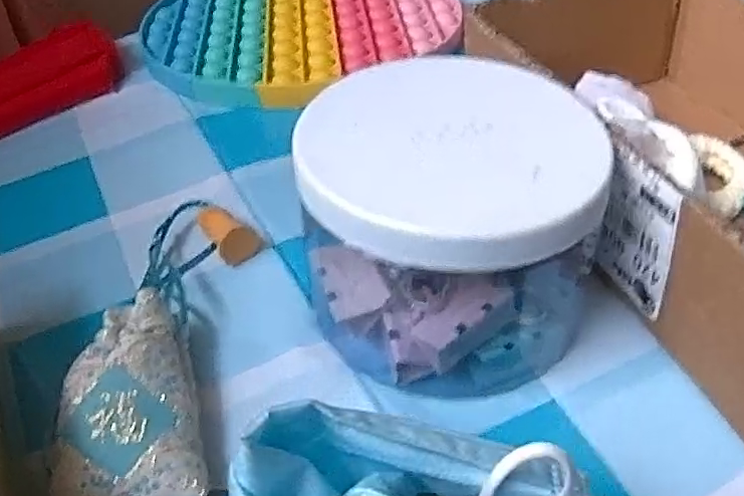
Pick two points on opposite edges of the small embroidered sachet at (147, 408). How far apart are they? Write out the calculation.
Real size ≈ 4.5 cm
Endpoints: (56, 420), (199, 402)
Apparent size = √((199 - 56)² + (420 - 402)²) = 144 px
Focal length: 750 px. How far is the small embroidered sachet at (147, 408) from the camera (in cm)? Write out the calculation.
Depth = focal length × real size / apparent size = 750 × 4.5 / 144 = 23.4 cm
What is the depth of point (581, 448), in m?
0.22
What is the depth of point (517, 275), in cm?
20.1
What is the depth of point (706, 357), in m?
0.22
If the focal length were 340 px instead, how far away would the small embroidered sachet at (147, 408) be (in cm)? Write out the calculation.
Depth = focal length × real size / apparent size = 340 × 4.5 / 144 = 10.6 cm
